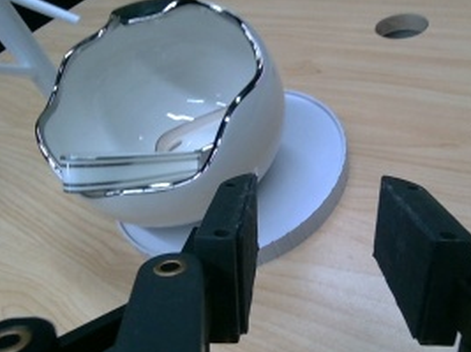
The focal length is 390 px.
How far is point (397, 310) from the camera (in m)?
0.191
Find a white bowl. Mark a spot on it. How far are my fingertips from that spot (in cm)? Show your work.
Where the fingertips would meet: pixel (317, 215), depth ≈ 11.2 cm
White bowl: pixel (161, 118), depth ≈ 26.6 cm
Ahead = object depth - fingertip depth = 26.6 - 11.2 = 15.4 cm
Right of the fingertips ≈ -9.6 cm
Down from the fingertips ≈ -5.8 cm
Straight-line distance = √(ahead² + right² + down²) = √(15.4² + (-9.6)² + (-5.8)²) = 19.1 cm
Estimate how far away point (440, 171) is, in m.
0.242
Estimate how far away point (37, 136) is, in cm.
20.1
